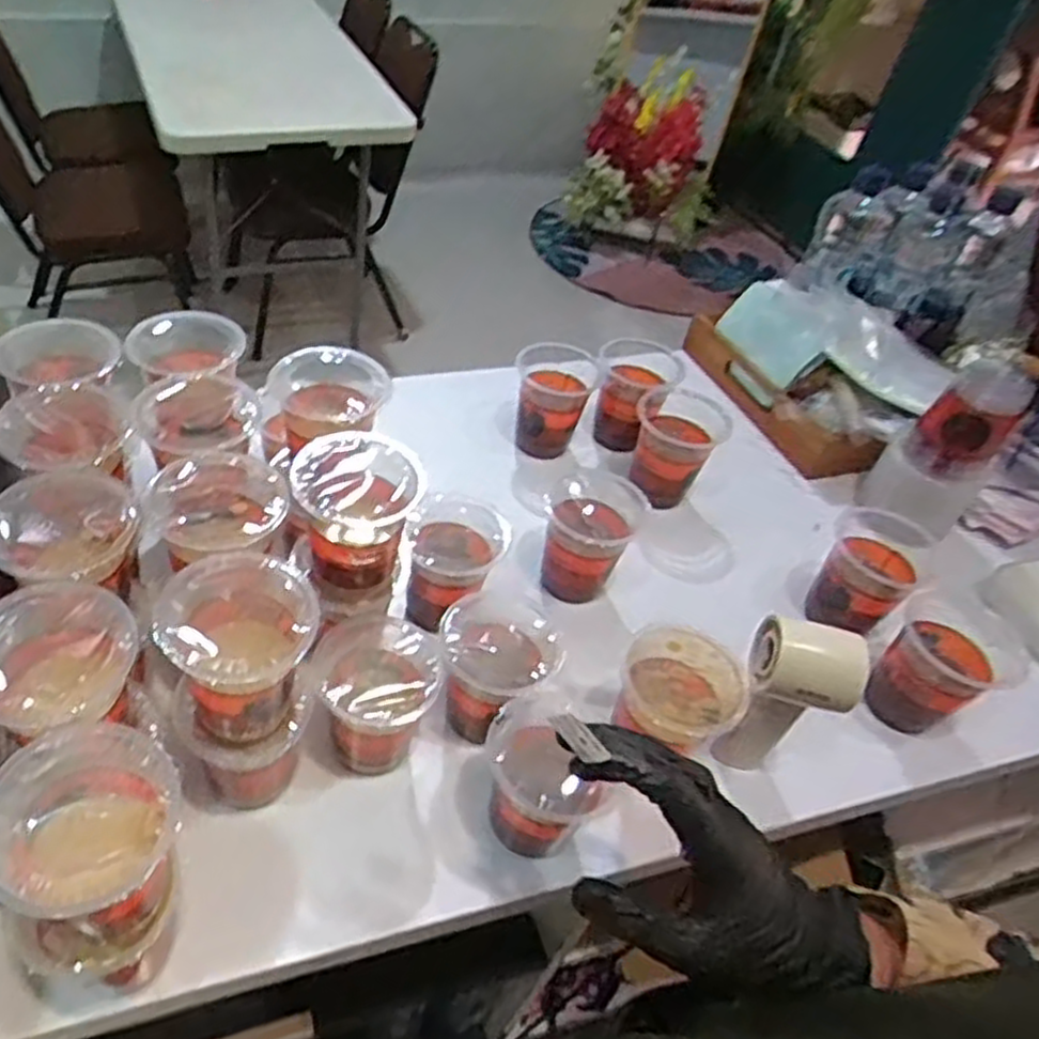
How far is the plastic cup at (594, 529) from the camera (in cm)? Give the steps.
Edge pixels: (587, 469), (587, 602)
True span ≈ 12.1 cm
Apparent span = 602 − 469 = 133 px
Focal length ≈ 820 px
Distance from the camera = focal length × true span / apparent span = 820 × 12.1 / 133 = 74.6 cm
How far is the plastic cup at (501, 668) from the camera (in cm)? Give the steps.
Edge pixels: (481, 592), (481, 743)
True span ≈ 11.5 cm
Apparent span = 743 − 592 = 151 px
Distance from the camera = focal length × true span / apparent span = 820 × 11.5 / 151 = 62.5 cm
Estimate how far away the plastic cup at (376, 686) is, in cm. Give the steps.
Edge pixels: (376, 614), (376, 776)
True span ≈ 12.0 cm
Apparent span = 776 − 614 = 162 px
Distance from the camera = focal length × true span / apparent span = 820 × 12.0 / 162 = 60.7 cm
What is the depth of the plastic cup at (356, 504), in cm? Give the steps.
Edge pixels: (351, 431), (351, 597)
True span ≈ 11.9 cm
Apparent span = 597 − 431 = 166 px
Distance from the camera = focal length × true span / apparent span = 820 × 11.9 / 166 = 58.8 cm
